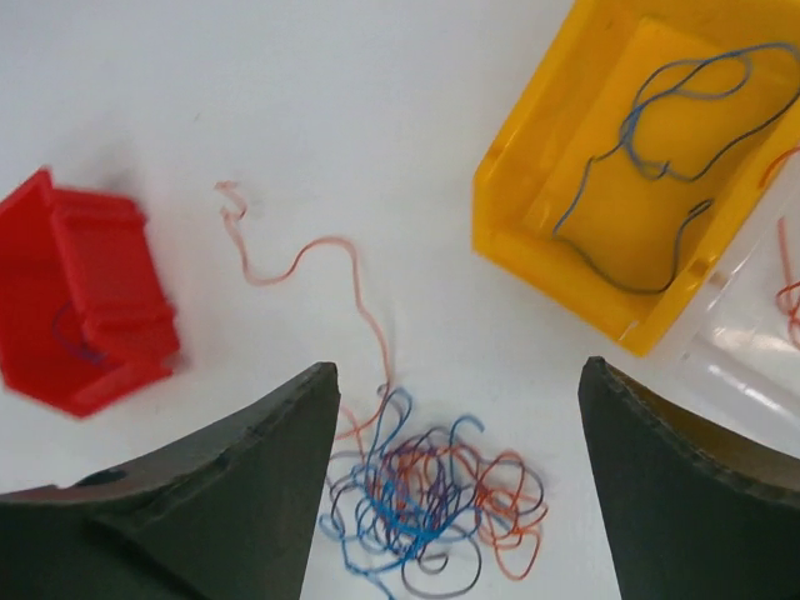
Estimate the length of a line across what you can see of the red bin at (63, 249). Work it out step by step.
Actual span ≈ 19.4 cm
Edge pixels: (35, 173), (107, 405)
Span in pixels = sqrt((107 - 35)^2 + (405 - 173)^2) = 243 px
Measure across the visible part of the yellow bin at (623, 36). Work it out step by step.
Actual span ≈ 11.4 cm
Edge pixels: (551, 46), (758, 180)
Span in pixels = sqrt((758 - 551)^2 + (180 - 46)^2) = 247 px
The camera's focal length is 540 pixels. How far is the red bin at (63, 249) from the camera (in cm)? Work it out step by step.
Distance = focal length * actual span / span in pixels = 540 * 19.4 / 243 = 43.1 cm
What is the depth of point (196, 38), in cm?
45.2
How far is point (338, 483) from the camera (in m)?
0.41
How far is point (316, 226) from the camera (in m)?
0.41
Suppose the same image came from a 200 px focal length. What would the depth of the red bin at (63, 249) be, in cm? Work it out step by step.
Distance = focal length * actual span / span in pixels = 200 * 19.4 / 243 = 16.0 cm
